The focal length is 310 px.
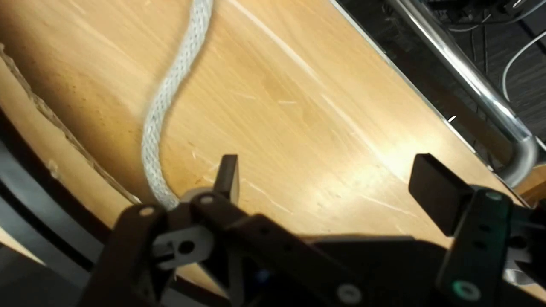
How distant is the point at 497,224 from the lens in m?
0.094

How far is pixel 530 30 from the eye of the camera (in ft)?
1.379

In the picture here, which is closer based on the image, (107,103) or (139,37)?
(139,37)

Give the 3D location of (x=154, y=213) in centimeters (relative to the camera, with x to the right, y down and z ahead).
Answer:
(-4.1, 2.2, 10.6)

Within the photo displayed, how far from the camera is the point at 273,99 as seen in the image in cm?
31.5

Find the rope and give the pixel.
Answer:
(157,111)

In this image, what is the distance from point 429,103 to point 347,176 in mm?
113

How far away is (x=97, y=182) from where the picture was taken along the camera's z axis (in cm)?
29.2

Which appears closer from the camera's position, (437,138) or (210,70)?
(210,70)

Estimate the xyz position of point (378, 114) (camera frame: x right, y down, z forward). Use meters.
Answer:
(0.105, -0.037, 0.319)

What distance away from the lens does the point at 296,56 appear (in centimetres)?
29.7

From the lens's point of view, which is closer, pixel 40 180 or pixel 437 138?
pixel 40 180

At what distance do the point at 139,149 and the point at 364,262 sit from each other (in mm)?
306

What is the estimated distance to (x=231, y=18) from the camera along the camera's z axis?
0.931 feet

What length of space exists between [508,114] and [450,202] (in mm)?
281

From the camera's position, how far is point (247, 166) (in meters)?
0.346

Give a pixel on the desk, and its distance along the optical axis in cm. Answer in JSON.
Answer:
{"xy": [299, 128], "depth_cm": 32.7}

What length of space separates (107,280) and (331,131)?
10.81 inches

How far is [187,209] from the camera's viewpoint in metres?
0.116
